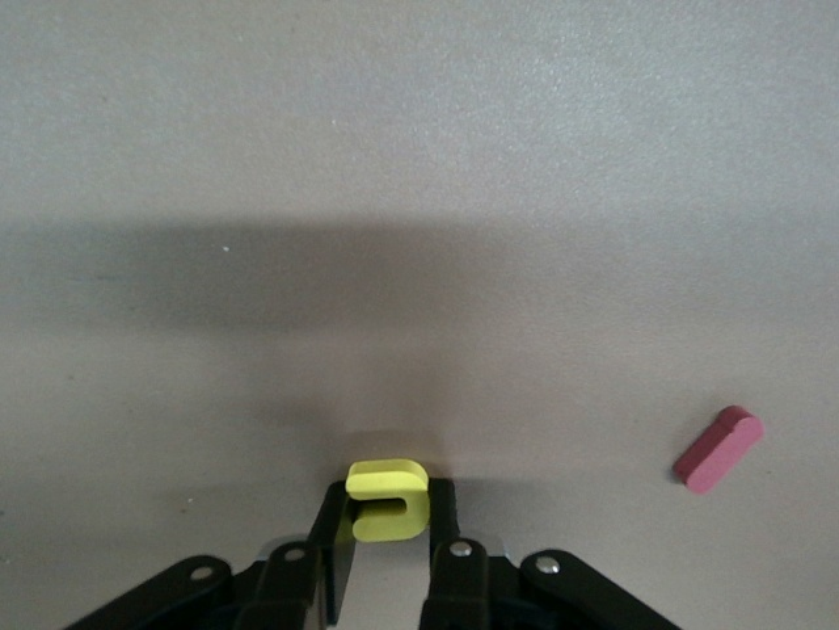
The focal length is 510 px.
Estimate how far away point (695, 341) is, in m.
0.145
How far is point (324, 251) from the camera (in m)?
0.137
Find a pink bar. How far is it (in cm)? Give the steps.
Pixel: (719, 448)
Opposite edges: (684, 484), (750, 413)
Span in the image = √((750 − 684)² + (484 − 413)²) = 97 px
True span ≈ 2.8 cm
Depth = focal length × true span ÷ span in the image = 510 × 2.8 ÷ 97 = 14.7 cm
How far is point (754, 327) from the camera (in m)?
0.144
